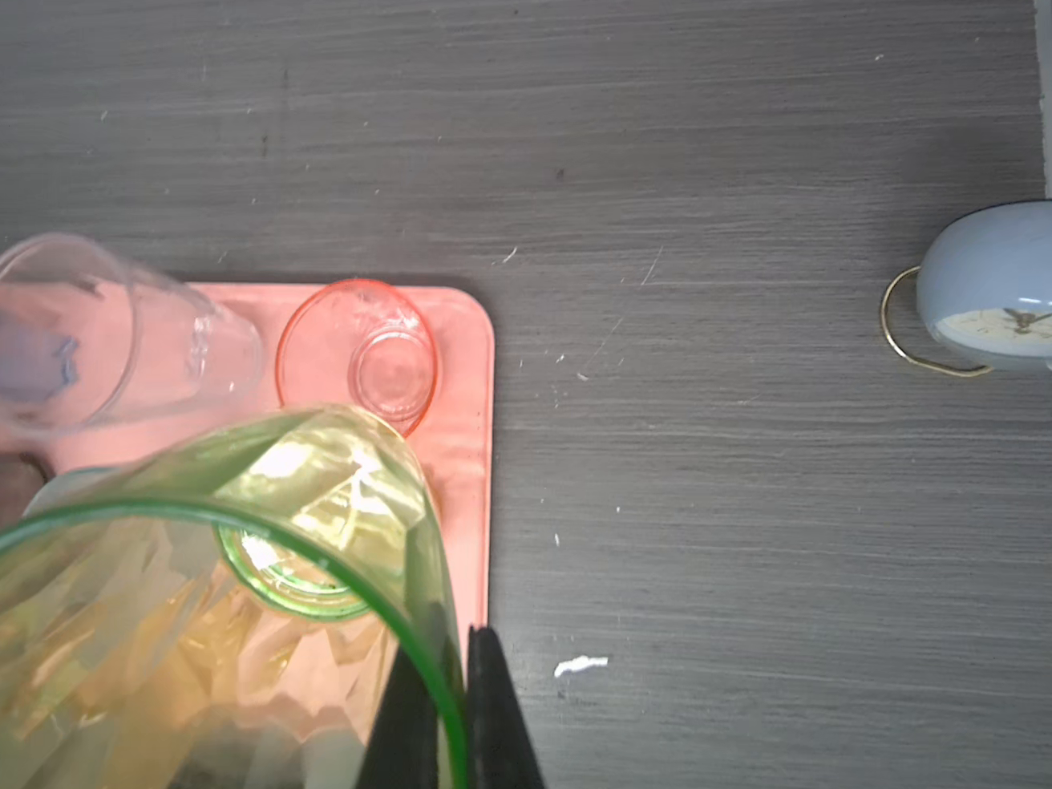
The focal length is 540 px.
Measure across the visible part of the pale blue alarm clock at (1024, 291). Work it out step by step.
Real size ~ 8.5 cm
Endpoints: (1018, 203), (1030, 367)
Size in pixels = sqrt((1030 - 1018)**2 + (367 - 203)**2) = 164 px
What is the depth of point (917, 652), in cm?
31.7
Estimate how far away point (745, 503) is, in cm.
33.3
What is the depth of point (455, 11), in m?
0.38
